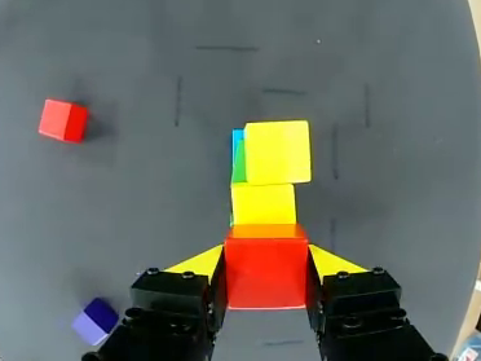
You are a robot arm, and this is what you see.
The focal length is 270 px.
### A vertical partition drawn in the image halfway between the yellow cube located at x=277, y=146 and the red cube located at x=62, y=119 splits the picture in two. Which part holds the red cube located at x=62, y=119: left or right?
left

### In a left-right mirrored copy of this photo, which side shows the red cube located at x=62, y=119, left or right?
right

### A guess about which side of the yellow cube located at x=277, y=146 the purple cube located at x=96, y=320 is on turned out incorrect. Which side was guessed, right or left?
right

